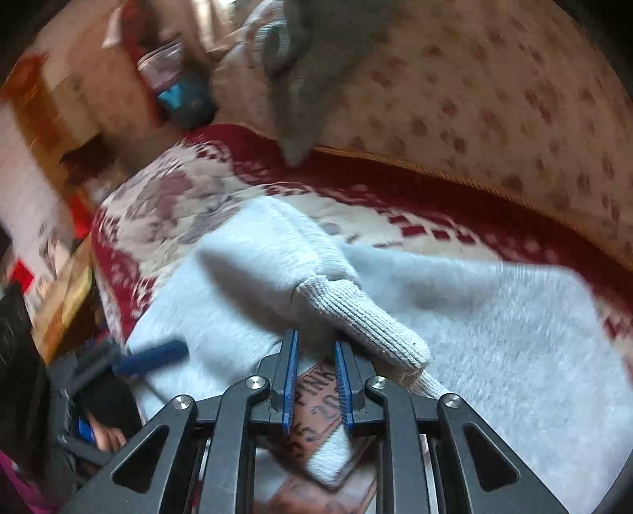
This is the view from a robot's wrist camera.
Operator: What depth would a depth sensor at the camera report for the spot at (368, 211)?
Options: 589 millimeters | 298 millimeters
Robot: 298 millimeters
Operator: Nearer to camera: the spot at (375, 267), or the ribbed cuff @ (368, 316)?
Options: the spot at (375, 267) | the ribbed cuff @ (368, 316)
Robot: the ribbed cuff @ (368, 316)
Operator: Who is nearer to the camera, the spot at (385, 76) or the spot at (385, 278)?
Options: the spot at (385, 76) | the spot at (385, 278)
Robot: the spot at (385, 278)
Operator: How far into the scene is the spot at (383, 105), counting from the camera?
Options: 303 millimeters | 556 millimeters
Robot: 303 millimeters
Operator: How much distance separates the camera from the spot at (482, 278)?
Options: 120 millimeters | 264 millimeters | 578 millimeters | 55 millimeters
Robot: 120 millimeters
